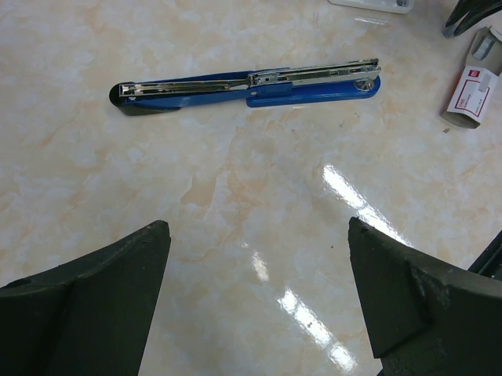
Q1. Does the end effector need a leftward or rightward shift to align with the blue stapler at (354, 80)? Return JSON.
A1. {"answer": "right"}

Q2. How far in front of the tool tip does the blue stapler sit along the approach axis, ignoring sideways offset, in cm? Return JSON.
A2. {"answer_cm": 22.2}

